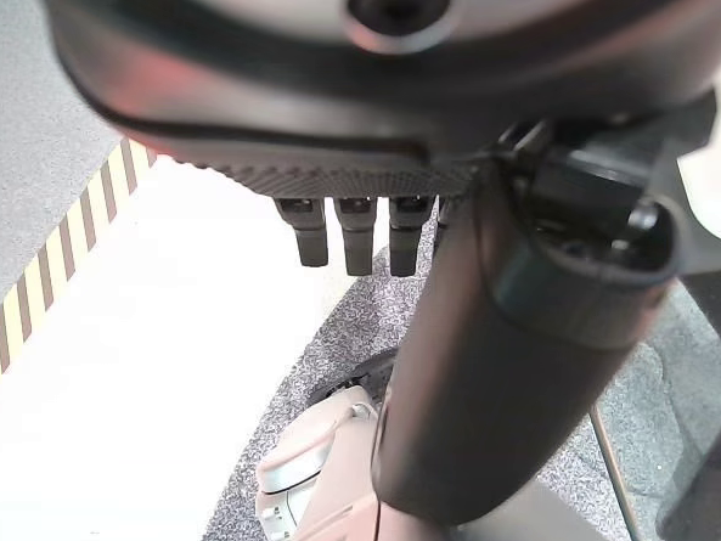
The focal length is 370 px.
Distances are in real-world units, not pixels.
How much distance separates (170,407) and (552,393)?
0.67 metres

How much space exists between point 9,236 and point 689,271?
955mm

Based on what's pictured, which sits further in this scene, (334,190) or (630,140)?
(334,190)

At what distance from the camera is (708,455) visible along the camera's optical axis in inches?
22.15

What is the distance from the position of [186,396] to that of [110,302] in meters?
0.21

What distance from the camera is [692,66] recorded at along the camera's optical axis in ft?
0.16

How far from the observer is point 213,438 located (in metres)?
0.59

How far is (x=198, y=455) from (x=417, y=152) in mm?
665

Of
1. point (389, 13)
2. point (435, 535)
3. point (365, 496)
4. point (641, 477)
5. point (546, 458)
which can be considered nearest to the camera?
point (389, 13)

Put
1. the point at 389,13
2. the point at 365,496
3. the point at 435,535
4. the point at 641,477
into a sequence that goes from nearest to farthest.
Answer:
the point at 389,13
the point at 435,535
the point at 365,496
the point at 641,477

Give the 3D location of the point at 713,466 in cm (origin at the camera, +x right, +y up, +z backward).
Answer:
(56.2, -31.2, -54.8)

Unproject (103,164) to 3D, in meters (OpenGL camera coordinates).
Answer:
(-0.456, 0.187, -0.684)

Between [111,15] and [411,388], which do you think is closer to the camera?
[111,15]

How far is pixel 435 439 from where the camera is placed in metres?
0.08

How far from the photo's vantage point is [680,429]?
0.57 meters

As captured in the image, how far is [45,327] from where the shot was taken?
63.1 centimetres

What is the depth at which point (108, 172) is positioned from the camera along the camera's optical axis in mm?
680

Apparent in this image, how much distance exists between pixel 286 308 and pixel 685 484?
710 mm

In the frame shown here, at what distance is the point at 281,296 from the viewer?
63.3cm

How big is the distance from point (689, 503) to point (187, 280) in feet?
2.92

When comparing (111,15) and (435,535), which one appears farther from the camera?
(435,535)

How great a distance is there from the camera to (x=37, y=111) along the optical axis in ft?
2.32

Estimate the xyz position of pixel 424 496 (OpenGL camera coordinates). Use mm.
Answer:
(17, -61, -96)
